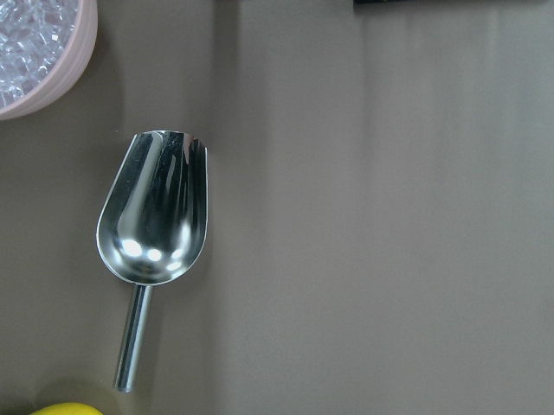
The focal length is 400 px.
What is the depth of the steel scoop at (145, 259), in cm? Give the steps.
Actual size ≈ 8.3 cm
Edge pixels: (96, 239), (182, 274)
Apparent size = √((182 − 96)² + (274 − 239)²) = 93 px
Depth = focal length × actual size ÷ apparent size = 400 × 8.3 ÷ 93 = 35.7 cm
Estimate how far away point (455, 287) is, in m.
0.405
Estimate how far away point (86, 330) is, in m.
0.404
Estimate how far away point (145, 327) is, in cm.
40.4
